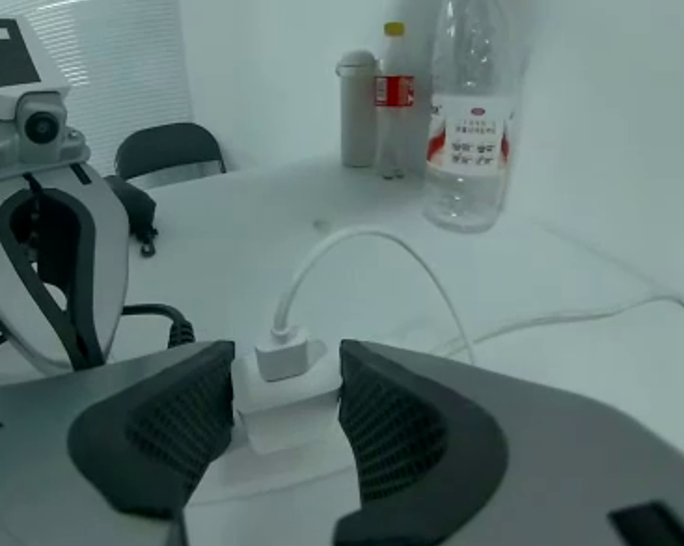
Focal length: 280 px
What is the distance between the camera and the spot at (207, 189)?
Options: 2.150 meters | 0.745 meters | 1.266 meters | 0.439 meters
0.439 meters
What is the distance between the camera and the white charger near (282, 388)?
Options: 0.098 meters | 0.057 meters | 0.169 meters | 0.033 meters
0.098 meters
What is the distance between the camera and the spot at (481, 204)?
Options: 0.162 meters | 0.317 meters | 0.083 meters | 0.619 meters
0.317 meters
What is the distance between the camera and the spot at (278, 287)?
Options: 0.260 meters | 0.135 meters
0.260 meters
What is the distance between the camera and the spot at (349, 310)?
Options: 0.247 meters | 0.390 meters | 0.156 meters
0.247 meters
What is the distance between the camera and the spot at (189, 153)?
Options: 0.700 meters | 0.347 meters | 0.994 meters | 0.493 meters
0.994 meters
